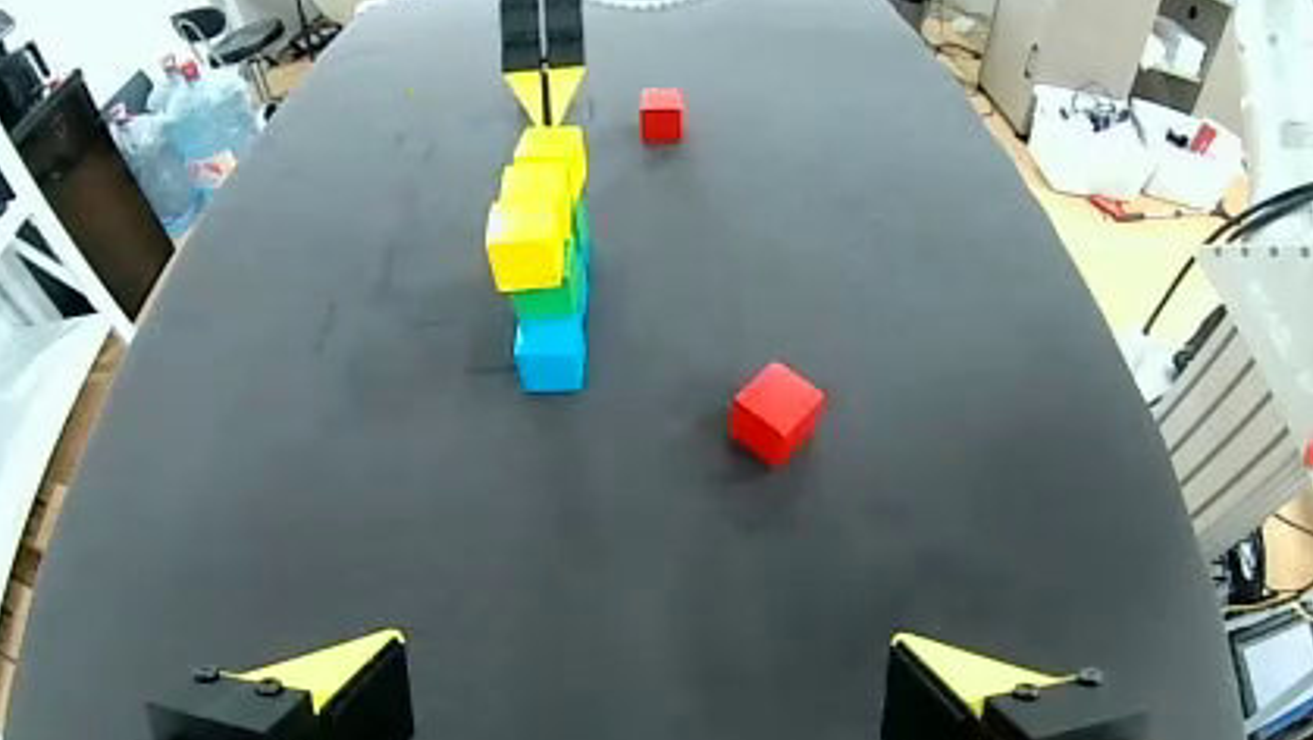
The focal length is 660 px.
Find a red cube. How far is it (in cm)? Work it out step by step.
Location: (778, 406)
Endpoints: (744, 447), (802, 381)
Size in the image = sqrt((802 - 744)^2 + (447 - 381)^2) = 88 px
True size ≈ 4.1 cm
Distance = focal length * true size / size in the image = 660 * 4.1 / 88 = 30.7 cm
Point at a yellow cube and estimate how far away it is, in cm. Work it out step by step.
Location: (528, 246)
Endpoints: (526, 205), (526, 290)
Size in the image = 290 - 205 = 85 px
True size ≈ 3.9 cm
Distance = focal length * true size / size in the image = 660 * 3.9 / 85 = 30.3 cm
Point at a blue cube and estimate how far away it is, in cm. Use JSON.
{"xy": [546, 343], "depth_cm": 31.8}
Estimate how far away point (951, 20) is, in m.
2.273
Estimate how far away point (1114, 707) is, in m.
0.061
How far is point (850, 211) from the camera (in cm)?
41.4
